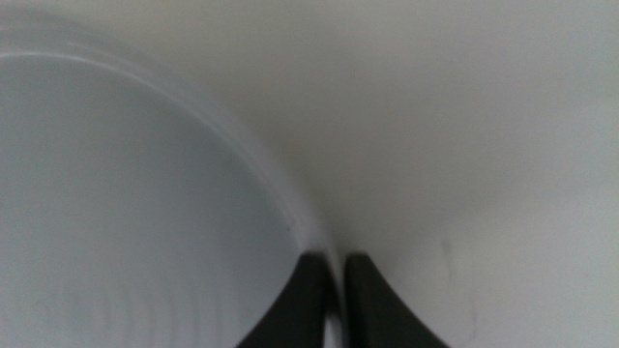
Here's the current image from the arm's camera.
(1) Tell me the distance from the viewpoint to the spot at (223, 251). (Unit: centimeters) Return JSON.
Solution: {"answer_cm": 11.8}
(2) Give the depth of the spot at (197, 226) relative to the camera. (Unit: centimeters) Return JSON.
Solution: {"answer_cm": 11.8}
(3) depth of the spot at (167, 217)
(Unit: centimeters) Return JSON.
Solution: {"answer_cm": 11.9}
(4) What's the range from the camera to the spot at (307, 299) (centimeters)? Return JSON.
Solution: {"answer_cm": 9.1}
